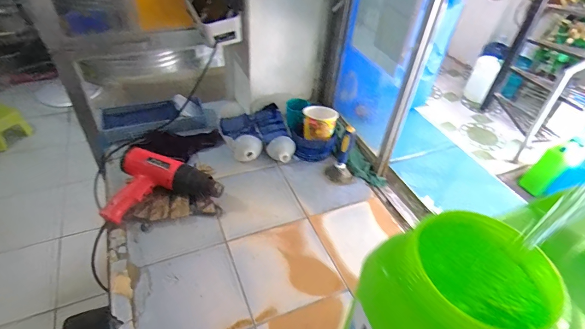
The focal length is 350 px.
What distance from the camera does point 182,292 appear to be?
0.688 metres

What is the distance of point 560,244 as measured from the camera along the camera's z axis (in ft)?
0.981

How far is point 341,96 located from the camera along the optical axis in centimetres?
106.2

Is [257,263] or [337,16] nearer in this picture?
[257,263]

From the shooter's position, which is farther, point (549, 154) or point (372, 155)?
point (549, 154)

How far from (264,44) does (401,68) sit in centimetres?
37.1

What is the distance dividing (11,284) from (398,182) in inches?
73.44

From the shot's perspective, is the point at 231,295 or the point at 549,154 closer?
the point at 231,295

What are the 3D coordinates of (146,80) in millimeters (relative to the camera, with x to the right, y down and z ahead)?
(-524, -300, 1252)

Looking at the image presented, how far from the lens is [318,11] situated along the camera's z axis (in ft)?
3.140

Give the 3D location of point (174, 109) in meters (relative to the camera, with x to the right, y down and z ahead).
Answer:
(-0.353, -0.165, 1.044)

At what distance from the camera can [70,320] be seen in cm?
146.0

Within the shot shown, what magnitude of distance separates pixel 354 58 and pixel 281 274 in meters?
0.593

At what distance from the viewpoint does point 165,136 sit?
101.4 centimetres

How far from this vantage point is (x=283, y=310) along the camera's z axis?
0.667 m

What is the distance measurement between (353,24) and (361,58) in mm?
94

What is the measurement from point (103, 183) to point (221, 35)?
47.9 cm

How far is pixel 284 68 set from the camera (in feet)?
3.430

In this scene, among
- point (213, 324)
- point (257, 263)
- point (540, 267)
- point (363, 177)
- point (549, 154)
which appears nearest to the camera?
point (540, 267)

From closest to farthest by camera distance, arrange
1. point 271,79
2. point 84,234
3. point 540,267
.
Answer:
point 540,267, point 271,79, point 84,234

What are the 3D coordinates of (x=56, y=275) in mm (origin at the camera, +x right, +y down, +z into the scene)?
(-1156, 547, 1706)

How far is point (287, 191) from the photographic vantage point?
35.46 inches

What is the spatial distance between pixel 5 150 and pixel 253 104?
2065mm
